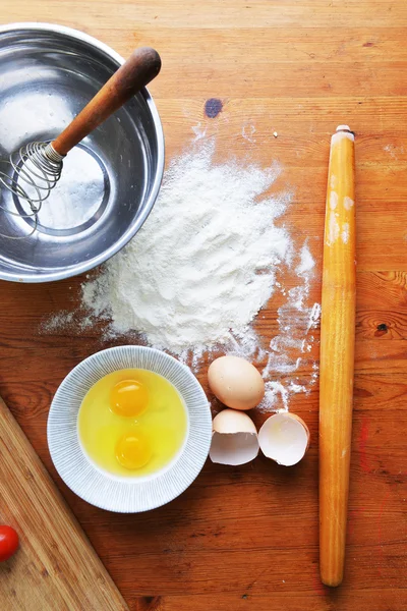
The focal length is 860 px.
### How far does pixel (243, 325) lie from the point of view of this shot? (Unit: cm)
roughly 80.4 cm

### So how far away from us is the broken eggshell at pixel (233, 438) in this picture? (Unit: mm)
roughly 792 mm

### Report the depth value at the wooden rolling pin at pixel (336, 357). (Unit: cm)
roughly 79.2 cm

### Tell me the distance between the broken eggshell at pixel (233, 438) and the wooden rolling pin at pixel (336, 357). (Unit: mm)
roughly 120 mm

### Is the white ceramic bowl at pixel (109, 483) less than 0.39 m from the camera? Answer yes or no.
no

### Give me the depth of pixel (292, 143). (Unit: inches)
roughly 32.2 in

